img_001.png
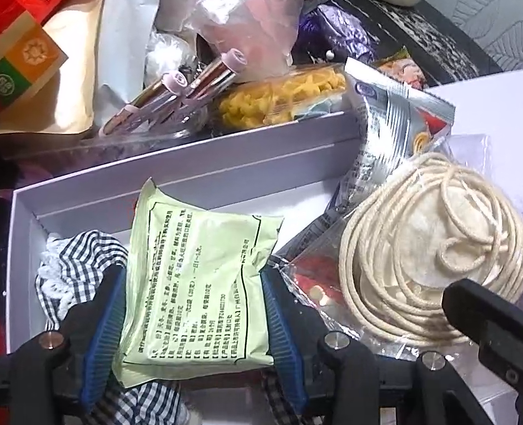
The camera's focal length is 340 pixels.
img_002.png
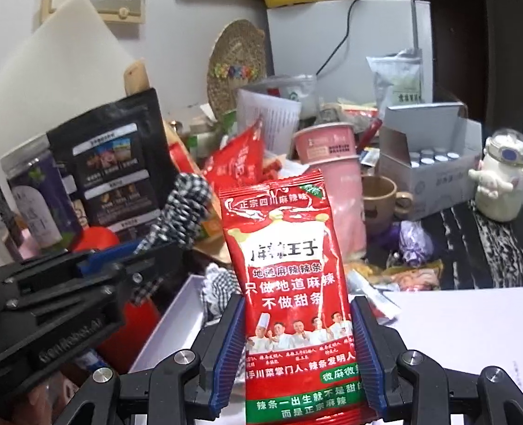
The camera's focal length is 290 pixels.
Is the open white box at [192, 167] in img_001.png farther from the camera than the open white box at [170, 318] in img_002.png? no
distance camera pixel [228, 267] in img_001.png roughly 12.3 centimetres
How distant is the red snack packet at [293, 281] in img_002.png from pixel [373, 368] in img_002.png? roughly 5.5 centimetres
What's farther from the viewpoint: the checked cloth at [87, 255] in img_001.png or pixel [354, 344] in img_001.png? the checked cloth at [87, 255] in img_001.png
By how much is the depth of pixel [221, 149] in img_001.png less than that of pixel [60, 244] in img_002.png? 7.2 centimetres
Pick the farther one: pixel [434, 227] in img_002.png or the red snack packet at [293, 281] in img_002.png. pixel [434, 227] in img_002.png
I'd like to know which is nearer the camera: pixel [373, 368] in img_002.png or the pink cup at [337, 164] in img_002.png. pixel [373, 368] in img_002.png
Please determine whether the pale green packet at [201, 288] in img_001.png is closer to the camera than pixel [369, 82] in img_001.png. yes
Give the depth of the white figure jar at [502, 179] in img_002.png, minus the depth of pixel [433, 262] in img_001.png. 22.8 centimetres
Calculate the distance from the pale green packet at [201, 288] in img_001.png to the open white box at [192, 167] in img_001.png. roughly 6.9 centimetres
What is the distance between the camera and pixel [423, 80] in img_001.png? roughly 23.1 centimetres
